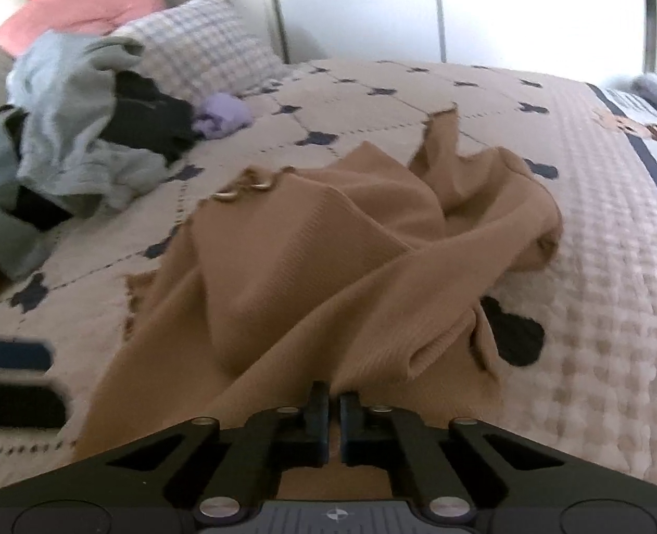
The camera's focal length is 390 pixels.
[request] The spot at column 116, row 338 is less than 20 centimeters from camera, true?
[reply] No
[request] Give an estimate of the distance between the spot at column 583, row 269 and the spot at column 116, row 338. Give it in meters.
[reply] It comes to 0.376 meters.
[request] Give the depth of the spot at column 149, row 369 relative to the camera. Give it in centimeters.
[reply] Its depth is about 17.8 centimeters.
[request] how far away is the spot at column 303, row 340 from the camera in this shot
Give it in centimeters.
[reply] Its depth is about 14.3 centimeters.
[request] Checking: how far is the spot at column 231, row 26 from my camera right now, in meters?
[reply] It's about 0.907 meters away.
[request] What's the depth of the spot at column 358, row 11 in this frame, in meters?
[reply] I'd say 1.482 meters.
